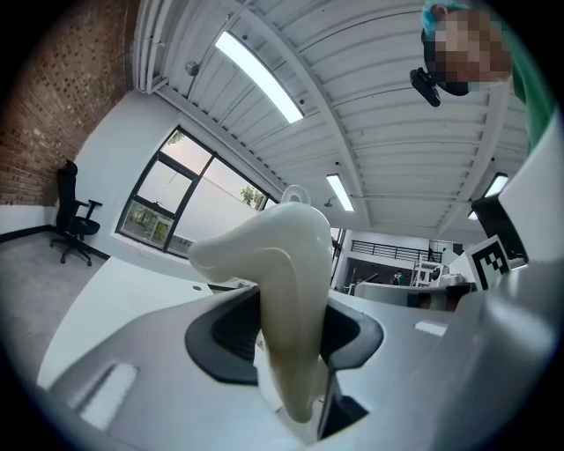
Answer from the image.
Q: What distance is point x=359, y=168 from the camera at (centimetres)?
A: Point x=359, y=168 sits about 196.9 centimetres away.
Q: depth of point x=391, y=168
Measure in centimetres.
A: 164.7 centimetres from the camera.
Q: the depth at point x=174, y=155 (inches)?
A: 72.7 inches.
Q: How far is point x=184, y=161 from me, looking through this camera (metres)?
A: I'd estimate 2.000 metres.
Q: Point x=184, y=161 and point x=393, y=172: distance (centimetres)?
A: My estimate is 361.1 centimetres.
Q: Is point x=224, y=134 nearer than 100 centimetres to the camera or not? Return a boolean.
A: False
